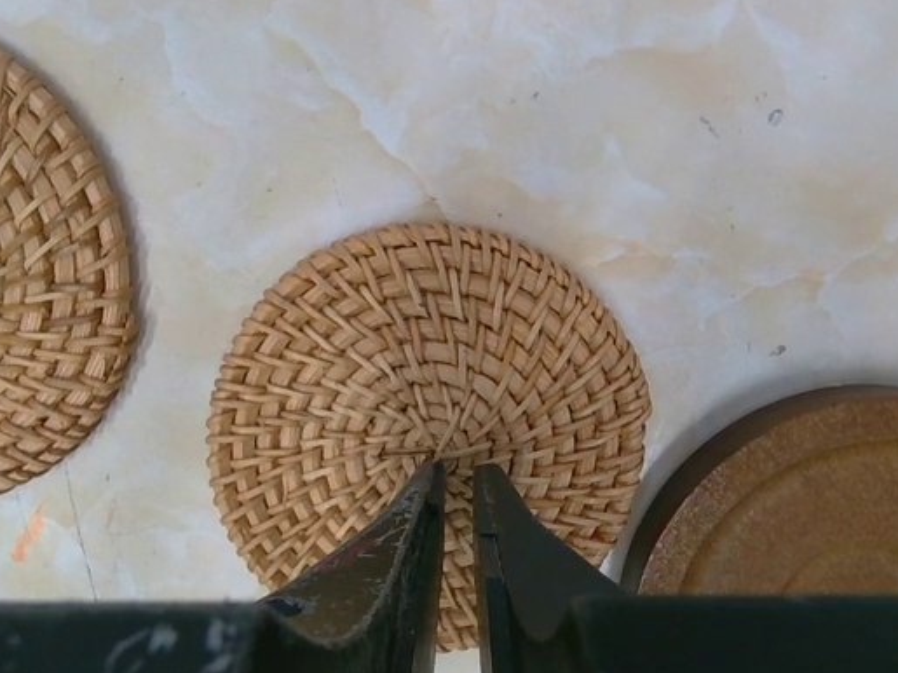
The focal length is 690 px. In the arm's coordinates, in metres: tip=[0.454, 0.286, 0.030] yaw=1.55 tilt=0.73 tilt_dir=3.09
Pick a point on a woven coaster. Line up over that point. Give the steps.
Woven coaster: pixel (410, 346)
Where the gripper would land: (456, 466)
Gap right in the picture ≈ -0.011 m
Gap up in the picture ≈ 0.027 m
Picture right, in the arm's axes = (cos(yaw), sin(yaw)) = (cos(1.55), sin(1.55)) = (0.021, 1.000)
Picture up, in the arm's axes = (-sin(yaw), cos(yaw)) = (-1.000, 0.021)
Move = gap right · picture right + gap up · picture up = -0.011 · (0.021, 1.000) + 0.027 · (-1.000, 0.021) = (-0.027, -0.010) m
Target = tip + move = (0.454, 0.286) + (-0.027, -0.010) = (0.427, 0.276) m
Distance to move = √((-0.027)² + (-0.010)²) = 0.029 m
Lined up already (within 0.02 m)? 0.029 ≥ 0.02, so no
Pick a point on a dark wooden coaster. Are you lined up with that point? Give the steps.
Dark wooden coaster: pixel (844, 490)
Where the gripper would land: (456, 466)
Gap right in the picture ≈ 0.086 m
Gap up in the picture ≈ -0.004 m
Picture right, in the arm's axes = (cos(yaw), sin(yaw)) = (cos(1.55), sin(1.55)) = (0.021, 1.000)
Picture up, in the arm's axes = (-sin(yaw), cos(yaw)) = (-1.000, 0.021)
Move = gap right · picture right + gap up · picture up = 0.086 · (0.021, 1.000) + (-0.004) · (-1.000, 0.021) = (0.006, 0.086) m
Target = tip + move = (0.454, 0.286) + (0.006, 0.086) = (0.460, 0.372) m
Distance to move = √(0.006² + 0.086²) = 0.086 m
Lined up (within 0.02 m)? 0.086 ≥ 0.02, so no
